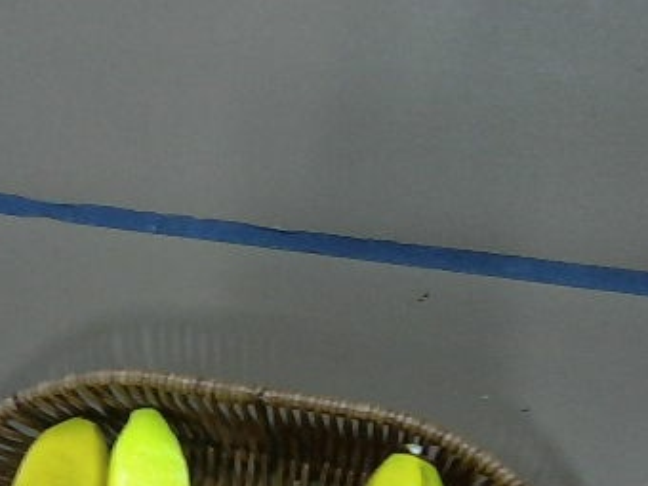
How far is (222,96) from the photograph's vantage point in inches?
16.14

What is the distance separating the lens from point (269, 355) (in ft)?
1.297

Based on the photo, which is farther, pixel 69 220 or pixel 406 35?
pixel 69 220

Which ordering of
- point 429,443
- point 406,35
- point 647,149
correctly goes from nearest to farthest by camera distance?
point 429,443 → point 647,149 → point 406,35

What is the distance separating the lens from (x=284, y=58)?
0.405 metres

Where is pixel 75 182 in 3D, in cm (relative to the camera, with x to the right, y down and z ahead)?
(-11.7, -2.8, 42.3)

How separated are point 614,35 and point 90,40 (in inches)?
9.38

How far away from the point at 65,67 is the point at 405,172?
171 millimetres

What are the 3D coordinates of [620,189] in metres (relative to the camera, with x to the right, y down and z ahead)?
(0.124, -0.022, 0.368)

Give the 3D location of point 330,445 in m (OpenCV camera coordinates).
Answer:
(0.003, 0.084, 0.363)

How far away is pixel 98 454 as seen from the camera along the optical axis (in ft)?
1.145

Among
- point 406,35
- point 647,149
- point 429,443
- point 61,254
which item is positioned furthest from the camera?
point 61,254

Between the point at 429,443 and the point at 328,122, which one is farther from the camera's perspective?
the point at 328,122

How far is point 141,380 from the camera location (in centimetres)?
35.6

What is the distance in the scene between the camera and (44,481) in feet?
1.101

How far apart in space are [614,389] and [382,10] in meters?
0.193

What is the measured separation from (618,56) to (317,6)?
0.133m

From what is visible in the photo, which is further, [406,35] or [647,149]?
[406,35]

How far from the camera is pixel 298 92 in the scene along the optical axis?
402 millimetres

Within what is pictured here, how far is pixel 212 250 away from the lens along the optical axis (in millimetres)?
406

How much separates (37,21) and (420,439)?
0.883ft

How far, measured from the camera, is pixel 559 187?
373 millimetres
